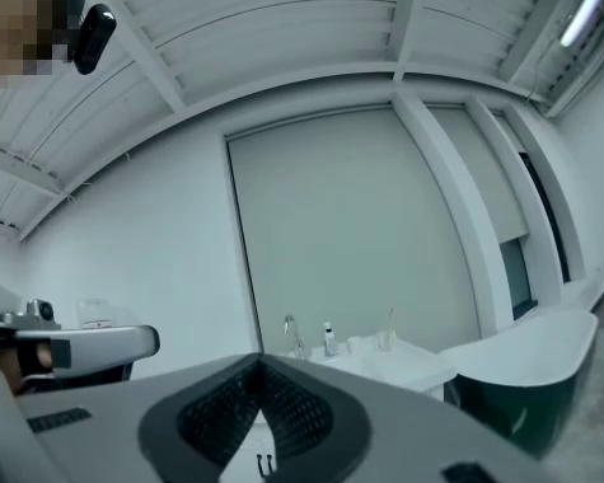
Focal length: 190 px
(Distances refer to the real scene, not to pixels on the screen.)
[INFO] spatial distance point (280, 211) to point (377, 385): 4.1 feet
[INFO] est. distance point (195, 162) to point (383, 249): 4.7 feet
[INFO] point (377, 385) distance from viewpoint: 0.2 feet
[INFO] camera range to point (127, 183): 4.0 feet
